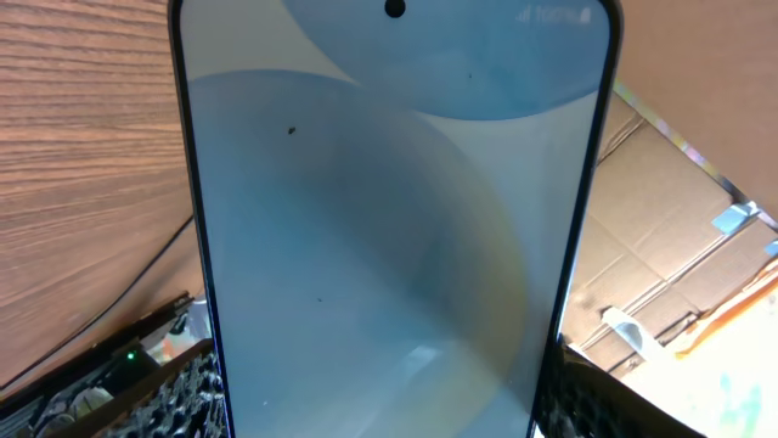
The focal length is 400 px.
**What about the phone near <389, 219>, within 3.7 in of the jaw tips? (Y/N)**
Y

